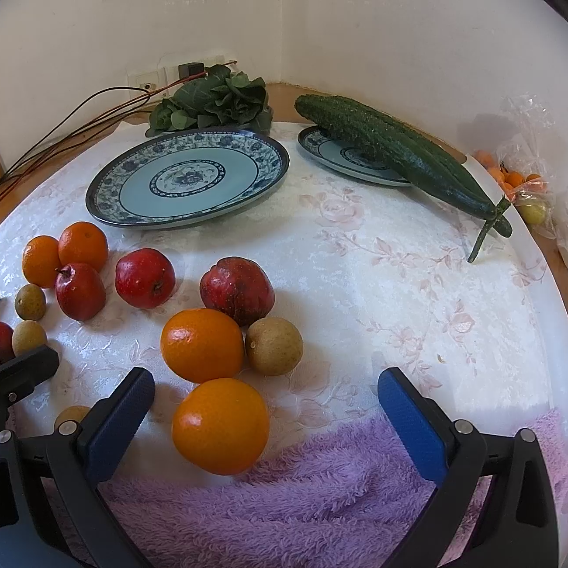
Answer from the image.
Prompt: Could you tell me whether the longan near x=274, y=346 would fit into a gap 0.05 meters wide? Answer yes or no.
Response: yes

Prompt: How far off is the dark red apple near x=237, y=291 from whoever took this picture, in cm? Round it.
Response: Around 11 centimeters.

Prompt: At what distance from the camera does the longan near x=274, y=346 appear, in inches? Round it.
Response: Estimated at 4 inches.

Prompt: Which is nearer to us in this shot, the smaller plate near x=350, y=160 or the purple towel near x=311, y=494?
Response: The nearer one is the purple towel.

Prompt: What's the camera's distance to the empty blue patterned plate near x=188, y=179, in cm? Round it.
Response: 21 centimeters.

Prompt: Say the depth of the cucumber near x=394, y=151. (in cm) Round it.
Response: I'd say 18 centimeters.

